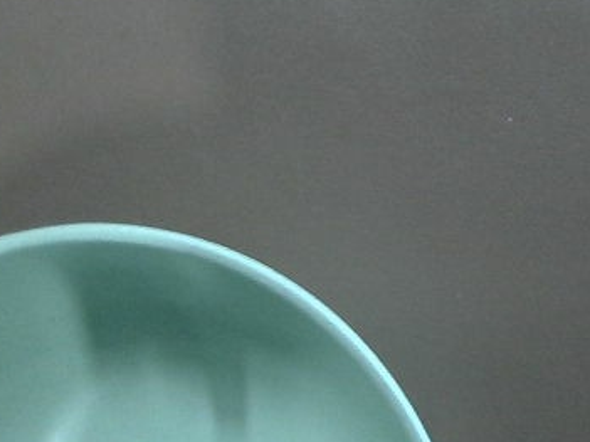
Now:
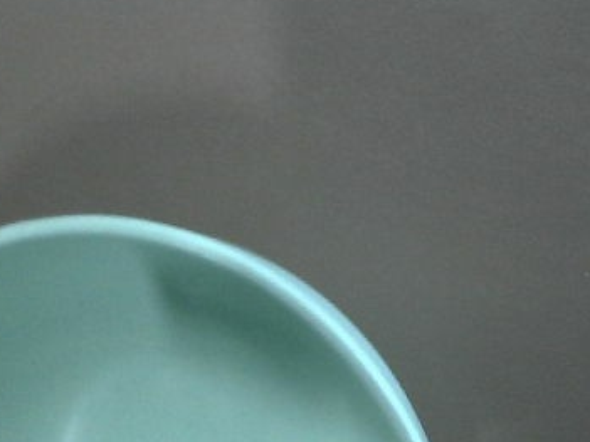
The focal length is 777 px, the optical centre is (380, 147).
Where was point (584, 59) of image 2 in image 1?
[451, 88]
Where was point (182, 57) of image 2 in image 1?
[67, 92]
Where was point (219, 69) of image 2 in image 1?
[104, 103]
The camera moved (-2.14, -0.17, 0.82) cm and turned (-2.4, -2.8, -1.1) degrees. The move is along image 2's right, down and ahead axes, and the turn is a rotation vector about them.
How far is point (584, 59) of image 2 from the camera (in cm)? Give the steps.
In image 1: (451, 88)
Lens distortion: small
Without the rotation = (451, 88) rotated by (2.4, 2.8, 1.1) degrees = (491, 56)
Disparity in x = 491 − 584 = -93 px
Pixels from centre = 491 − 380 = 111 px
Depth = (focal length × move right − pixels from centre × move ahead) / disparity = (777 × (-2.14) − 111 × 0.82) / (-93) = (-1662.78 − 91.02) / (-93) = -1753.8 / (-93) = 18.9 cm
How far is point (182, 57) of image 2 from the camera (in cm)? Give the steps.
In image 1: (67, 92)
Lens distortion: small
Without the rotation = (67, 92) rotated by (2.4, 2.8, 1.1) degrees = (111, 55)
Disparity in x = 111 − 182 = -71 px
Pixels from centre = 111 − 380 = -269 px
Depth = (focal length × move right − pixels from centre × move ahead) / disparity = (777 × (-2.14) − (-269) × 0.82) / (-71) = (-1662.78 − (-220.58)) / (-71) = -1442.2 / (-71) = 20.3 cm
